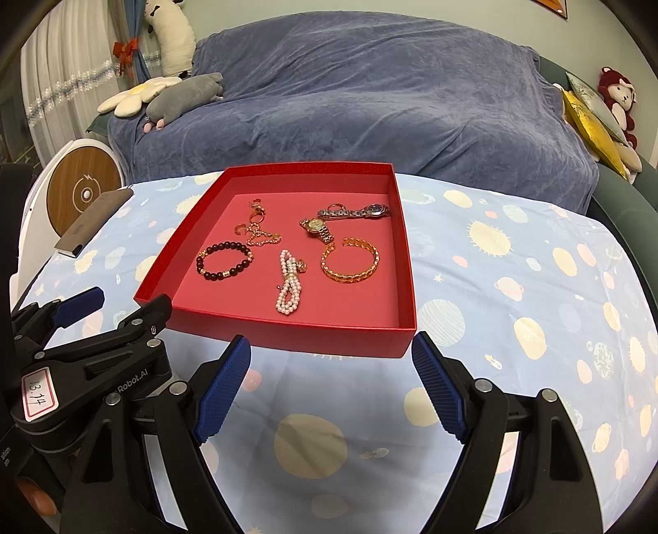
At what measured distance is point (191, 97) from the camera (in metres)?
0.88

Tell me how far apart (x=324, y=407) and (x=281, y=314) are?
92 millimetres

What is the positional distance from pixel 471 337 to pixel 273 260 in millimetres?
214

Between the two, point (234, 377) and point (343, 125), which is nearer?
point (234, 377)

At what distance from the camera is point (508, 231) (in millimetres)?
291

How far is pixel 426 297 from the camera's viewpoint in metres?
0.23

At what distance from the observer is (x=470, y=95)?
0.79 metres

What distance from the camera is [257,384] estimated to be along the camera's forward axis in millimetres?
180

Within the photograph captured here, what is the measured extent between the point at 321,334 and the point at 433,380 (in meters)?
0.10

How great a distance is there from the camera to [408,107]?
704 mm

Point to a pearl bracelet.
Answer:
(290,287)

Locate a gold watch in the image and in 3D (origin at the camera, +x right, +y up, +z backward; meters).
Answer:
(317,228), at (-0.013, 0.043, -0.280)

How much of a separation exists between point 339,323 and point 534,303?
21.9 cm

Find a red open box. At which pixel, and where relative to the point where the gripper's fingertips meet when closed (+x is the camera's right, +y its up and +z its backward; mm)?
[287,335], offset (-31, -13, -48)

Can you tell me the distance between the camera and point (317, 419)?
6.35 inches

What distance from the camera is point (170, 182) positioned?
0.43 metres

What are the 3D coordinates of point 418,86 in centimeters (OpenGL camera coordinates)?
(38.7, 78.3, -84.6)

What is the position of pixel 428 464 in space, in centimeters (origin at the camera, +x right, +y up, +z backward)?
(7.1, -14.1, -12.9)

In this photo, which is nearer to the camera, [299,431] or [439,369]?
[439,369]

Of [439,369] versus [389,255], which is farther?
[389,255]

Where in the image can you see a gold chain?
[263, 238]

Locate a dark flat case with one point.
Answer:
(93,222)

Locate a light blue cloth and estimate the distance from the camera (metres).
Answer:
(513, 287), 0.228 metres
